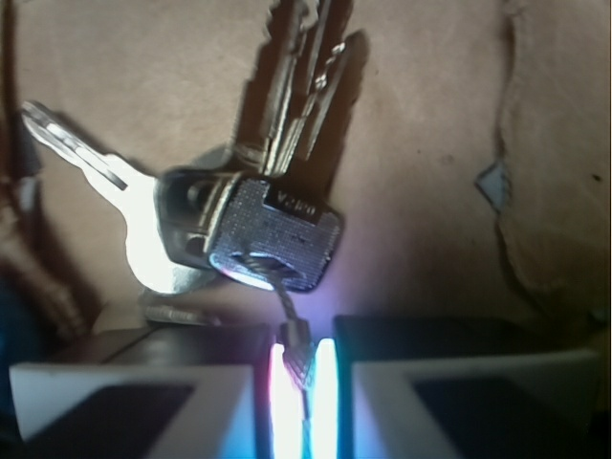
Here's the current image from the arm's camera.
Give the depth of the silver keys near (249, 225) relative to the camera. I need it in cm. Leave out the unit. 6.1
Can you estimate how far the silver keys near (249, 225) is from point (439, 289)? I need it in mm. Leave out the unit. 40
